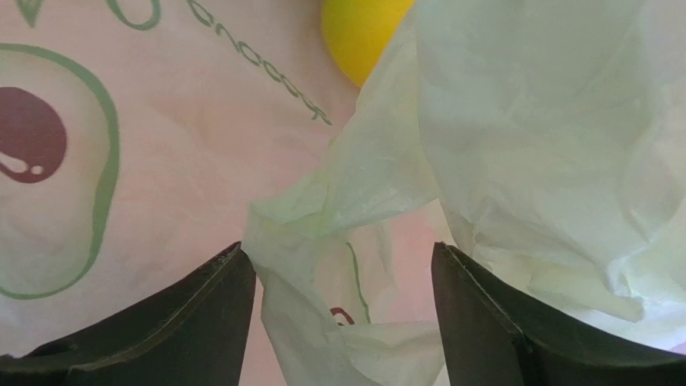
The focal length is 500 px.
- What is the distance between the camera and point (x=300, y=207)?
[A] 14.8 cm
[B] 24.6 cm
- [A] 14.8 cm
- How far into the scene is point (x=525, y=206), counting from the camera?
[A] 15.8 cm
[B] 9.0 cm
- [A] 15.8 cm
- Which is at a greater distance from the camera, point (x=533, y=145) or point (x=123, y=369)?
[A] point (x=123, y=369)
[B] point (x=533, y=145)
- [B] point (x=533, y=145)
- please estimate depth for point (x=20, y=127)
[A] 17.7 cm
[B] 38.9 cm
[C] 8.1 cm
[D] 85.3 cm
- [A] 17.7 cm
